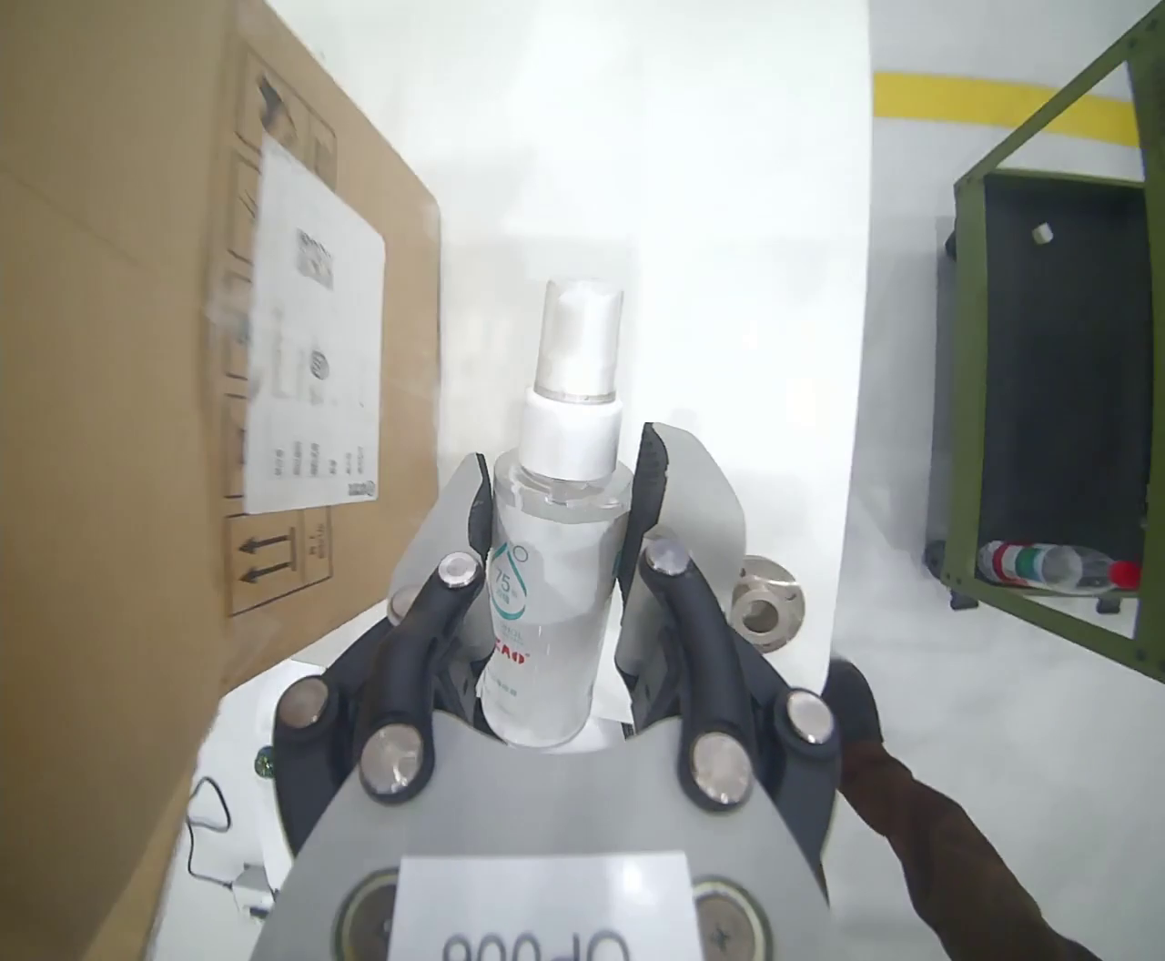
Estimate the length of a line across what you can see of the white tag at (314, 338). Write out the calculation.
Actual size ~ 12.9 cm
Edge pixels: (309, 506), (319, 180)
Apparent size = sqrt((319 - 309)**2 + (506 - 180)**2) = 326 px
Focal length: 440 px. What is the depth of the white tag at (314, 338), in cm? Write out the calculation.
Depth = focal length * actual size / apparent size = 440 * 12.9 / 326 = 17.4 cm
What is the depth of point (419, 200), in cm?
24.3
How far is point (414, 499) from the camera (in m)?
0.25
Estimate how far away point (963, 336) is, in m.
0.66
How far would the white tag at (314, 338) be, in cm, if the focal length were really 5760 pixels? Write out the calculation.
Depth = focal length * actual size / apparent size = 5760 * 12.9 / 326 = 227.9 cm
